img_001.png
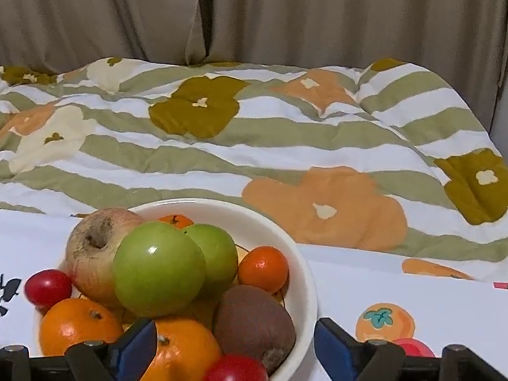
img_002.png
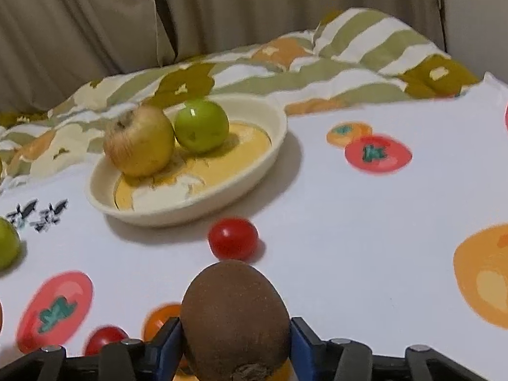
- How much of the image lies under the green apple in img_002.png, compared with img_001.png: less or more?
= more
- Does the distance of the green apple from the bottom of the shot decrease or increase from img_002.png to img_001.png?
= decrease
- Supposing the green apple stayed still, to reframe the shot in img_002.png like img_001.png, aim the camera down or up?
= up
